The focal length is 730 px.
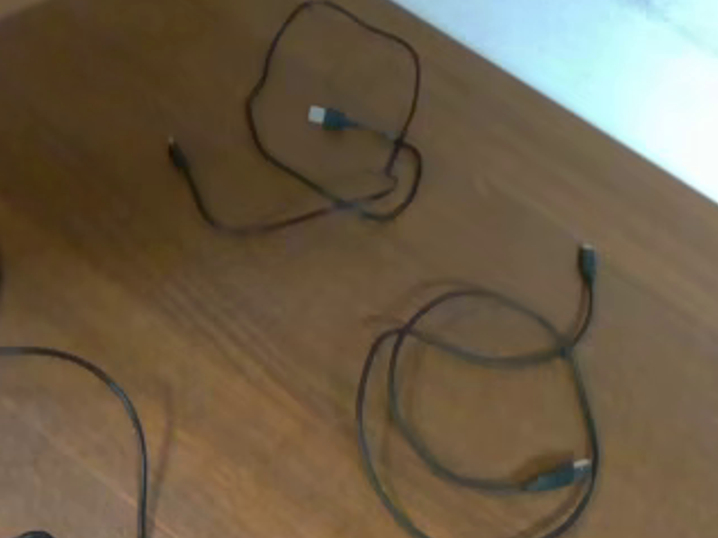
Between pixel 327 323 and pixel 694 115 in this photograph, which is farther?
pixel 694 115

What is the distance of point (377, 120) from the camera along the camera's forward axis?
2.069ft

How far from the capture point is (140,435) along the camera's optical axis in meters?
0.424

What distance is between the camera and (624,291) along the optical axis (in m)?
0.563

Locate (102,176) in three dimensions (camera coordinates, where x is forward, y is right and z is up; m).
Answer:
(0.536, -0.178, 0.063)

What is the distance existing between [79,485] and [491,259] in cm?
32.1

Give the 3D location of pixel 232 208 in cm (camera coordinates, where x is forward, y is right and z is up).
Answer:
(54.1, -8.9, 4.3)

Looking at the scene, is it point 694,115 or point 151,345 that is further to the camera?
point 694,115

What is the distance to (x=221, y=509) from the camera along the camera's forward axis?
15.91 inches

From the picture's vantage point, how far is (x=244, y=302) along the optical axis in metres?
0.492

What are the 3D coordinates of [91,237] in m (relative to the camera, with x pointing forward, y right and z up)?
(0.502, -0.175, 0.020)

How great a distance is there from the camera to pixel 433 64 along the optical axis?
696mm

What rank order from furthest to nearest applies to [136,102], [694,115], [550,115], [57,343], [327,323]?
[550,115] → [694,115] → [136,102] → [327,323] → [57,343]

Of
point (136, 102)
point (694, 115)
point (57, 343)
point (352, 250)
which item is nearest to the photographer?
point (57, 343)

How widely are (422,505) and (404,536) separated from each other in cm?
2.3

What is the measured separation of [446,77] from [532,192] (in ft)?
0.488

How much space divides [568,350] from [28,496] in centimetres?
35.3

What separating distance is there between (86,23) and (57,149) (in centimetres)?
14.6

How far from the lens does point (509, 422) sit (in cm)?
47.1

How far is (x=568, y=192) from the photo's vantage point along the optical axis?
0.623m

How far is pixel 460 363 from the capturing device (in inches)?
19.37

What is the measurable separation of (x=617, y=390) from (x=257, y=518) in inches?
10.44

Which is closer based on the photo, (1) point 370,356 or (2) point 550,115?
(1) point 370,356
